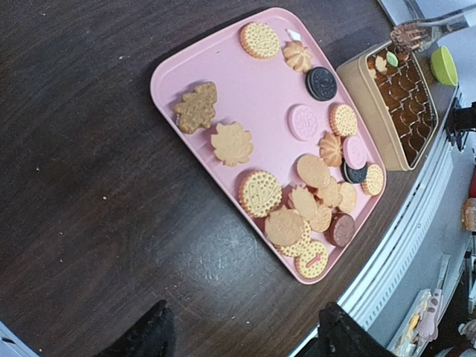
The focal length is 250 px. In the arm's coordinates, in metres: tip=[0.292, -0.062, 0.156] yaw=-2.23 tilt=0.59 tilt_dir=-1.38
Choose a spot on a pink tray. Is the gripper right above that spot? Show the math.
Pink tray: at (258, 89)
Going straight down, the gripper lands at: (182, 242)
Offset right in the picture ≈ 0.079 m
Offset up in the picture ≈ 0.161 m
Picture right, in the arm's axes = (cos(yaw), sin(yaw)) = (cos(-2.23), sin(-2.23)) = (-0.612, -0.790)
Picture up, in the arm's axes = (-sin(yaw), cos(yaw)) = (0.790, -0.612)
Move = offset right * picture right + offset up * picture up = 0.079 * (-0.612, -0.790) + 0.161 * (0.790, -0.612) = (0.079, -0.161) m
Target = tip + move = (0.292, -0.062) + (0.079, -0.161) = (0.371, -0.223) m
Distance to move = sqrt(0.079^2 + (-0.161)^2) = 0.179 m
Lined up (within 0.02 m)? 0.179 >= 0.02, so no
